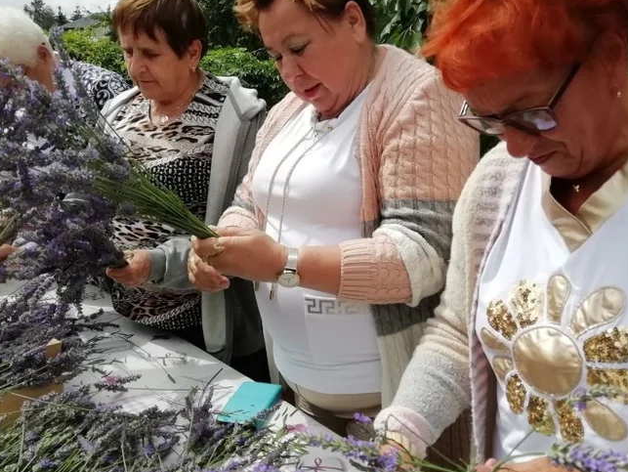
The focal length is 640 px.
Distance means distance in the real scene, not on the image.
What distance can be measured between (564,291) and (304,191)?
76 centimetres

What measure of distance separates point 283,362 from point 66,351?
570mm

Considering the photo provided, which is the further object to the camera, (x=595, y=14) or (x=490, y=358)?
(x=490, y=358)

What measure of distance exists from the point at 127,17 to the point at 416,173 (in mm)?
1264

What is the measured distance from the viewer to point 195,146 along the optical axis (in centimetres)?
216

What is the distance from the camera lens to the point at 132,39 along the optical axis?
2.19 m

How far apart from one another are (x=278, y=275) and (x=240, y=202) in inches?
20.0

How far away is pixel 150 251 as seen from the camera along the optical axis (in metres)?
1.80

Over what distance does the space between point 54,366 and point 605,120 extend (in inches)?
55.6

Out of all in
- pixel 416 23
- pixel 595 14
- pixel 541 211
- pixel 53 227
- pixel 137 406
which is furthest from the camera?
pixel 416 23

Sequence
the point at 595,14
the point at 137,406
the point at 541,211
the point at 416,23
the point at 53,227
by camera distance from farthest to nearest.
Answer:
the point at 416,23, the point at 137,406, the point at 53,227, the point at 541,211, the point at 595,14

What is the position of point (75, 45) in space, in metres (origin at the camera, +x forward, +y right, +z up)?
(12.41, -4.58, 3.67)

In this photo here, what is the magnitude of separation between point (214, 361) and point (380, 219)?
811 millimetres

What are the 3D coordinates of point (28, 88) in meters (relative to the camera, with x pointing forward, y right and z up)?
(1.33, -0.59, 0.30)

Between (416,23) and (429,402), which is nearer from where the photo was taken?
(429,402)

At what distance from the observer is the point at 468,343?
124 cm

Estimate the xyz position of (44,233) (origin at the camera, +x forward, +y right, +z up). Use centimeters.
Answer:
(145, -60, 1)

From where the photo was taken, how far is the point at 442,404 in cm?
124

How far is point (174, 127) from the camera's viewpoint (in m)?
2.19

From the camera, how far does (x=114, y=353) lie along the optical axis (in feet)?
7.00

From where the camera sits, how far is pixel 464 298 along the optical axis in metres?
1.25

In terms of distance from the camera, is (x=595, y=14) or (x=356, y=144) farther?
(x=356, y=144)

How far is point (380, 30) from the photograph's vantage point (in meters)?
2.47
